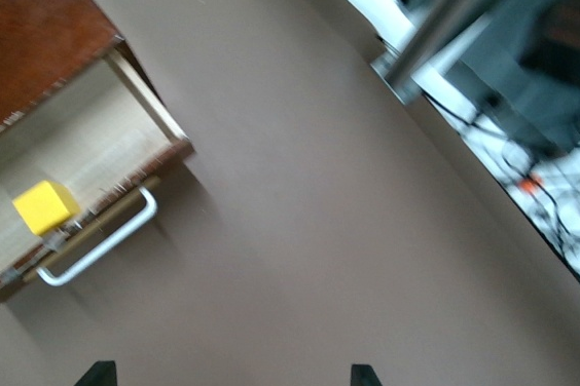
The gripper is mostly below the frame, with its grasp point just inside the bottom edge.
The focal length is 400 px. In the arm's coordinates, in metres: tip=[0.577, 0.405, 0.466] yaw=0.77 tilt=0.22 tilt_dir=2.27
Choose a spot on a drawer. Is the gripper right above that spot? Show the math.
Drawer: pixel (102, 138)
Where the gripper would land: (250, 296)
Gap right in the picture ≈ -0.189 m
Gap up in the picture ≈ 0.217 m
Picture right, in the arm's axes = (cos(yaw), sin(yaw)) = (cos(0.77), sin(0.77)) = (0.718, 0.696)
Picture up, in the arm's axes = (-sin(yaw), cos(yaw)) = (-0.696, 0.718)
Move = gap right * picture right + gap up * picture up = -0.189 * (0.718, 0.696) + 0.217 * (-0.696, 0.718) = (-0.287, 0.024) m
Goal = tip + move = (0.577, 0.405) + (-0.287, 0.024) = (0.290, 0.429) m
Distance to move = sqrt((-0.287)^2 + 0.024^2) = 0.288 m
Lined up (within 0.02 m)? 0.288 >= 0.02, so no
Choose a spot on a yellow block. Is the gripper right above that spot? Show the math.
Yellow block: pixel (47, 204)
Where the gripper would land: (250, 296)
Gap right in the picture ≈ -0.235 m
Gap up in the picture ≈ 0.122 m
Picture right, in the arm's axes = (cos(yaw), sin(yaw)) = (cos(0.77), sin(0.77)) = (0.718, 0.696)
Picture up, in the arm's axes = (-sin(yaw), cos(yaw)) = (-0.696, 0.718)
Move = gap right * picture right + gap up * picture up = -0.235 * (0.718, 0.696) + 0.122 * (-0.696, 0.718) = (-0.254, -0.076) m
Goal = tip + move = (0.577, 0.405) + (-0.254, -0.076) = (0.323, 0.329) m
Distance to move = sqrt((-0.254)^2 + (-0.076)^2) = 0.265 m
Lined up (within 0.02 m)? 0.265 >= 0.02, so no
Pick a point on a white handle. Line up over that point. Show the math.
White handle: pixel (148, 213)
Where the gripper would land: (250, 296)
Gap right in the picture ≈ -0.123 m
Gap up in the picture ≈ 0.115 m
Picture right, in the arm's axes = (cos(yaw), sin(yaw)) = (cos(0.77), sin(0.77)) = (0.718, 0.696)
Picture up, in the arm's axes = (-sin(yaw), cos(yaw)) = (-0.696, 0.718)
Move = gap right * picture right + gap up * picture up = -0.123 * (0.718, 0.696) + 0.115 * (-0.696, 0.718) = (-0.168, -0.003) m
Goal = tip + move = (0.577, 0.405) + (-0.168, -0.003) = (0.409, 0.402) m
Distance to move = sqrt((-0.168)^2 + (-0.003)^2) = 0.168 m
Lined up before the move (within 0.02 m)? 0.168 >= 0.02, so no
